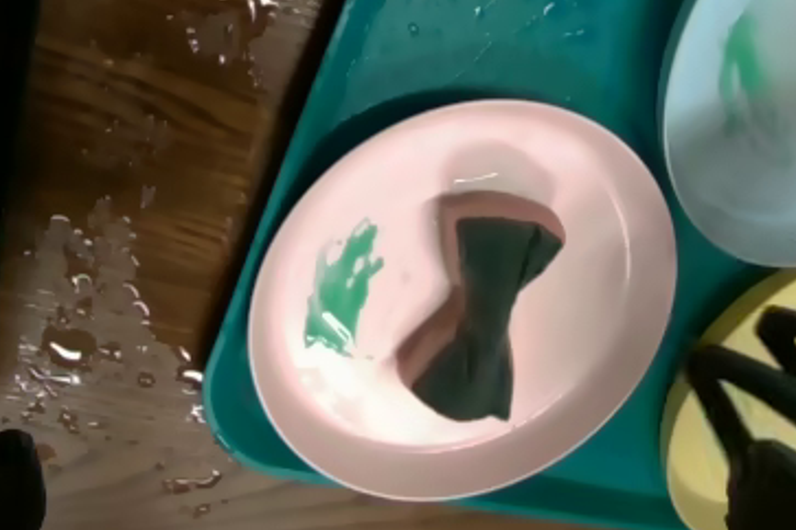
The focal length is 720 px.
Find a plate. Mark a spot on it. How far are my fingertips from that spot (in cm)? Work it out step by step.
Where the fingertips would meet: at (383, 470), depth ≈ 9.5 cm
Plate: at (354, 250), depth ≈ 28.9 cm
Forward = object depth - fingertip depth = 28.9 - 9.5 = 19.4 cm
Right of the fingertips ≈ -1.4 cm
Down from the fingertips ≈ -2.1 cm
Distance = √(forward² + right² + down²) = √(19.4² + (-1.4)² + (-2.1)²) = 19.6 cm
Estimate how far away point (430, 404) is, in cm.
29.2
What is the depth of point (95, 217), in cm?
26.2
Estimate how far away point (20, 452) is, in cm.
9.1
